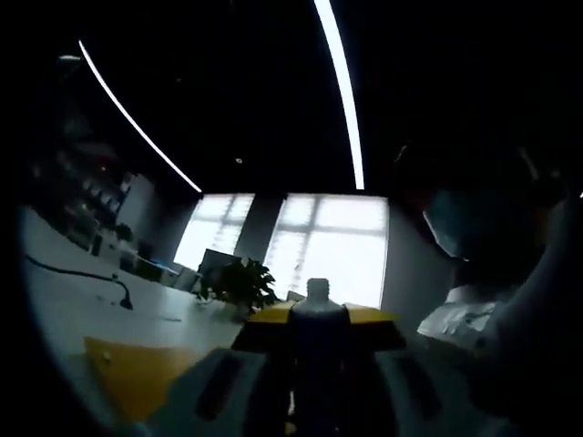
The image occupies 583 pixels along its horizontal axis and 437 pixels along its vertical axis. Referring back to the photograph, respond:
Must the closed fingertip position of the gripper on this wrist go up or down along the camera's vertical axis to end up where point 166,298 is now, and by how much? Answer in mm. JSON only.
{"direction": "down", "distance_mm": 294}

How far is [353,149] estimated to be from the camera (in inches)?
81.00

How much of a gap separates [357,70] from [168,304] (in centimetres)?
252.9

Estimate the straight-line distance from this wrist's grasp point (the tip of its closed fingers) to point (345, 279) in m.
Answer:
2.57

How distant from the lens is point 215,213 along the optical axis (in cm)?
382.5

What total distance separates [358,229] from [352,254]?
1.304 feet

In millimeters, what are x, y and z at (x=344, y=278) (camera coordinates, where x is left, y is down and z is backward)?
(-478, 750, -2559)

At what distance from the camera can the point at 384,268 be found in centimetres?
244.6

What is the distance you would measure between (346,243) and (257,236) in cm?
153.0

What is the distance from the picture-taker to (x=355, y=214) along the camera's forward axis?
3.00 meters

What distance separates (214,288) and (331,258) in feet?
6.61

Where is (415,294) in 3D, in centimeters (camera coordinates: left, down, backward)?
(-139.1, 92.9, -213.0)

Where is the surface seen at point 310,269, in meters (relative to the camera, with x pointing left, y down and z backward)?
(0.002, 0.657, -2.752)

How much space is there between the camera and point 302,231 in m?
3.10

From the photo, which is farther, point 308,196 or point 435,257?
point 308,196

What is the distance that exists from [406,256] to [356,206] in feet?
3.76

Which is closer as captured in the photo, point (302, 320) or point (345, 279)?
point (302, 320)

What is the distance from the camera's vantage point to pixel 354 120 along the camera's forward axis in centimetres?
169.7

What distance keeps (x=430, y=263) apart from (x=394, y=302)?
74.1cm

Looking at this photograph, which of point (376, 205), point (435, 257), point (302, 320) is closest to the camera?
point (302, 320)

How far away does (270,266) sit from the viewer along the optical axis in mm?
2948

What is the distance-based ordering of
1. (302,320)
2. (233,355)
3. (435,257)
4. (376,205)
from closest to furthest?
1. (233,355)
2. (302,320)
3. (435,257)
4. (376,205)

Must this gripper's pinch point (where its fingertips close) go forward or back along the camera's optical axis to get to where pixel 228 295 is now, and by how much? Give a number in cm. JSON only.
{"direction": "forward", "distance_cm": 77.4}

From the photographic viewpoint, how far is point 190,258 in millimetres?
3433

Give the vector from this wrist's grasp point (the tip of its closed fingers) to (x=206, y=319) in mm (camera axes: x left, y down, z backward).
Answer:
(432, 346, -518)

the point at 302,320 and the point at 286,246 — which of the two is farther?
the point at 286,246

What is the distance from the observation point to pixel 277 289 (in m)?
2.73
